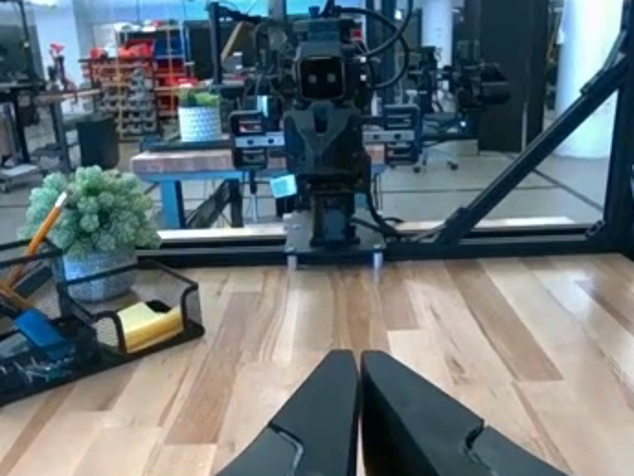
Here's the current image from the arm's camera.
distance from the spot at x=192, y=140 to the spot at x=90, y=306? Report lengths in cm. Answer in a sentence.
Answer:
The direct distance between the spot at x=192, y=140 and the spot at x=90, y=306 works out to 141.5 cm.
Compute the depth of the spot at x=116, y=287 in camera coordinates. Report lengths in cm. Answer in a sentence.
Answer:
The estimated depth of the spot at x=116, y=287 from the camera is 67.1 cm.
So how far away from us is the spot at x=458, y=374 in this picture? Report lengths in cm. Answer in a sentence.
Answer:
The camera's distance to the spot at x=458, y=374 comes out to 49.0 cm.
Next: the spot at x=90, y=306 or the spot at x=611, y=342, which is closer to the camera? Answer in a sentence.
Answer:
Depth-wise, of the spot at x=90, y=306 and the spot at x=611, y=342, the nearer is the spot at x=611, y=342.
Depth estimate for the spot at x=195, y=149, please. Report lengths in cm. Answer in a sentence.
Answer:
The range from the camera to the spot at x=195, y=149 is 189.7 cm.
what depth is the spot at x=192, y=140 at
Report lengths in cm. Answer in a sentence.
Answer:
Looking through the camera, the spot at x=192, y=140 is about 200.6 cm away.
